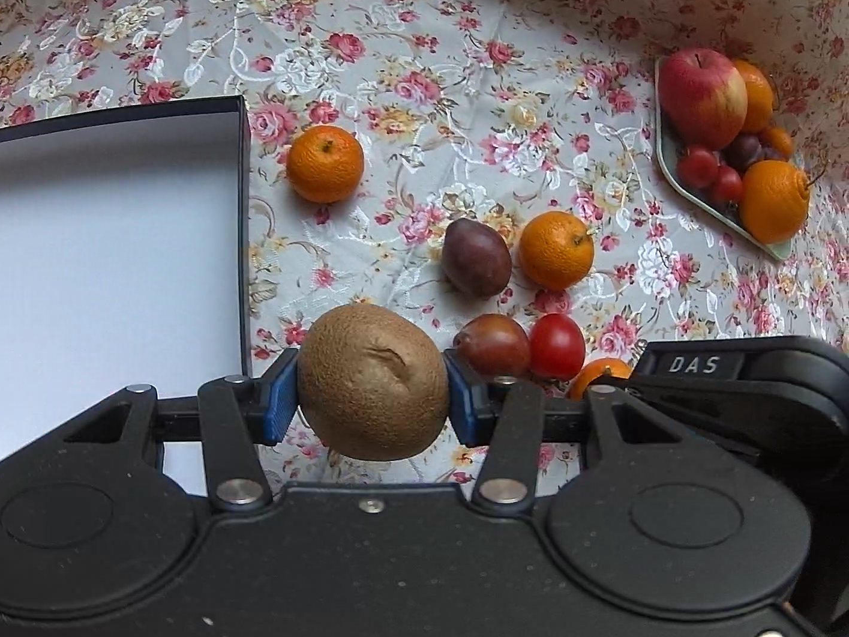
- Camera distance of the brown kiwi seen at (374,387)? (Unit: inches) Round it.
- Approx. 4 inches
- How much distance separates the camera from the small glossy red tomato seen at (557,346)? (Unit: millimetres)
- Approx. 212 millimetres
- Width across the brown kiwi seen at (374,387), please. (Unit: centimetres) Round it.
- Approx. 4 centimetres
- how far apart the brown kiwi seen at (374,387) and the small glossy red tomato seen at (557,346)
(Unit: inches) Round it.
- Approx. 5 inches
